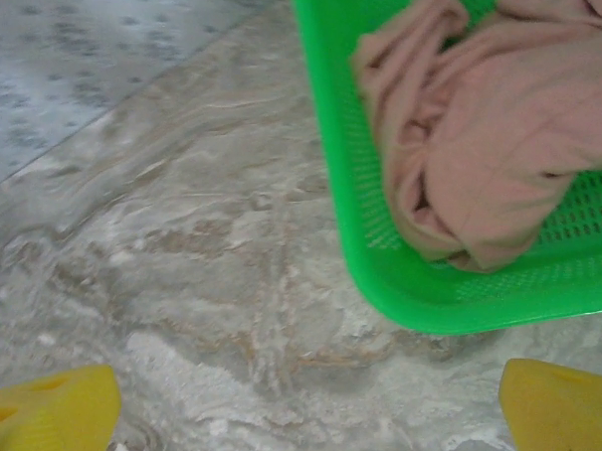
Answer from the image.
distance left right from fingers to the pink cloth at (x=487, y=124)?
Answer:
For the pink cloth: 122 mm to the right.
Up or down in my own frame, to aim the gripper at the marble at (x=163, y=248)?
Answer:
In the gripper's frame, the vertical direction toward the marble at (x=163, y=248) is down.
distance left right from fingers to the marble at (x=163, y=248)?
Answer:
For the marble at (x=163, y=248): 163 mm to the left.
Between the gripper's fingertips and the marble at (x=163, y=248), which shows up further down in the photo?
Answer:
The gripper's fingertips are further down in the photo.
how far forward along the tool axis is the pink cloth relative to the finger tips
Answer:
Looks like 197 mm.
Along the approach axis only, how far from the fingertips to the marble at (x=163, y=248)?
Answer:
Roughly 328 mm.
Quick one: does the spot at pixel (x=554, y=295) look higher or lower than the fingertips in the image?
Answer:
In the image, the spot at pixel (x=554, y=295) appears higher than the fingertips.
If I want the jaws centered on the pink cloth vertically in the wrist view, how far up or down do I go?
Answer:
A correction of 28 mm up.
